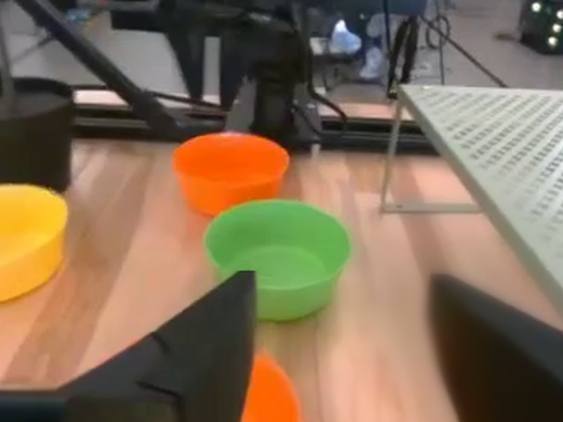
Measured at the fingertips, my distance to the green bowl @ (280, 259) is 33.5 cm.
